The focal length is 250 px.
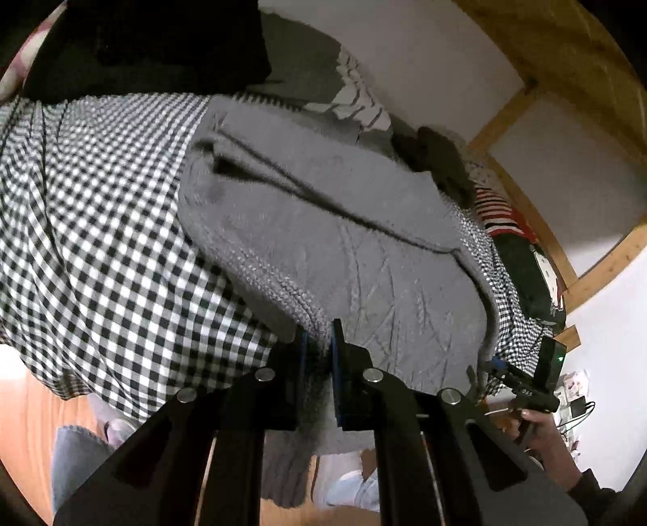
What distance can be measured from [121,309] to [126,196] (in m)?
0.095

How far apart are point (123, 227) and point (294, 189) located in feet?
0.597

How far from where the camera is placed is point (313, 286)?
220 mm

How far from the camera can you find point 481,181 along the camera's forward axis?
0.910m

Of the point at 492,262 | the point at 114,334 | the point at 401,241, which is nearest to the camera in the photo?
the point at 114,334

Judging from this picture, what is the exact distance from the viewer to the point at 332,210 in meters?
0.290

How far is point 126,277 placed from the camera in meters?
0.142

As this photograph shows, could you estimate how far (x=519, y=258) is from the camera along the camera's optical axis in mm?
657

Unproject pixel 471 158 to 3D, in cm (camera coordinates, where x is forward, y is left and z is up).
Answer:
(95.8, -73.7, 54.5)

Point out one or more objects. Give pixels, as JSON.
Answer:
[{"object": "grey cable-knit sweater", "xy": [344, 259]}]

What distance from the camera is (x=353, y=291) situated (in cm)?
24.1

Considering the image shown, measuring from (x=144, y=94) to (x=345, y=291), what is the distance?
0.410 metres

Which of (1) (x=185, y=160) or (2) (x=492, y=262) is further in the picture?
(2) (x=492, y=262)

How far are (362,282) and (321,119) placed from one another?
0.383m

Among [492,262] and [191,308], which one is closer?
[191,308]

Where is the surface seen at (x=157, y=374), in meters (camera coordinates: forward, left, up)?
(0.139, 0.118, -0.076)

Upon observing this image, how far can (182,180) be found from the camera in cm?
18.8

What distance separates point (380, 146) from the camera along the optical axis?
57.7cm
